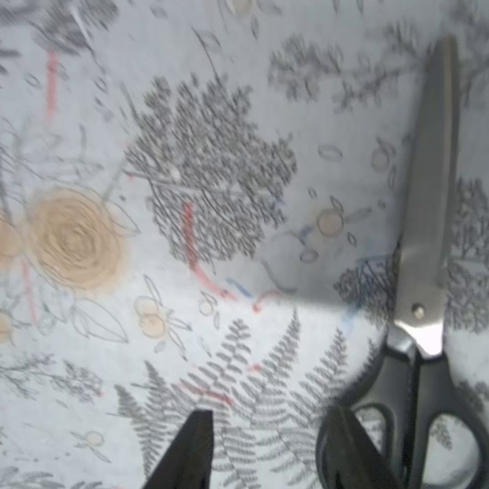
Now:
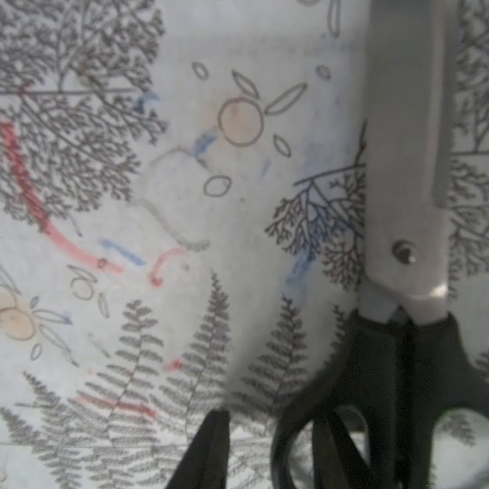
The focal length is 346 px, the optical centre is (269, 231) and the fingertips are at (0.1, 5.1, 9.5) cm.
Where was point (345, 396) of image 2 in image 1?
[370, 401]
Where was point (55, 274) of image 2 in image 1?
[190, 296]
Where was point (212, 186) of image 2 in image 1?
[305, 256]
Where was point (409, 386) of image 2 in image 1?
[415, 397]
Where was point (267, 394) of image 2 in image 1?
[314, 396]
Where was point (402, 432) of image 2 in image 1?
[408, 430]
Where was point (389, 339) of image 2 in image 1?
[403, 364]
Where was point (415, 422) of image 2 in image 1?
[417, 422]
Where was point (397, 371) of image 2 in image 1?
[407, 387]
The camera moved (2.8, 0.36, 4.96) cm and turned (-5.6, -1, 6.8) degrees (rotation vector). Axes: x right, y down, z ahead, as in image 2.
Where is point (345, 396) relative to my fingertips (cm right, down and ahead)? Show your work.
Same point in image 1: (370, 401)
Lens distortion: small, but non-square pixels can throw off triangulation
Estimated depth ≈ 8.3 cm
Right of the camera ≈ 1.8 cm
Down from the camera ≈ 3.7 cm
From the fingertips = (right, down, depth) - fingertips = (1.8, 3.7, 8.3) - (0.1, 5.1, 9.5) = (1.7, -1.4, -1.2) cm
Would closing now pinch that exact spot? maybe
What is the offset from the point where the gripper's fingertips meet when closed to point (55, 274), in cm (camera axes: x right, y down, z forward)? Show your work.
Same point in image 1: (190, 296)
Lens distortion: small
With the camera's turn undone = (190, 296) rotated by (5.6, 1, -6.8) degrees = (204, 270)
Parallax in x = 204 - 55 = 149 px
Pixels from centre = 204 - 269 = -65 px
Depth = (focal length * move right - pixels from centre * move ahead) / parallax = (346 * 2.8 - (-65) * 4.96) / 149 = (968.8 - (-322.4)) / 149 = 1291.2 / 149 = 8.7 cm
Right of the camera = (x - centre x) * depth / focal length = (55 - 269) * 8.7 / 346 = -5.4 cm
Down from the camera = (y - centre y) * depth / focal length = (274 - 231) * 8.7 / 346 = 1.1 cm
From the fingertips = (right, down, depth) - fingertips = (-5.4, 1.1, 8.7) - (0.1, 5.1, 9.5) = (-5.5, -4.0, -0.8) cm
Would closing now pinch that exact spot? no
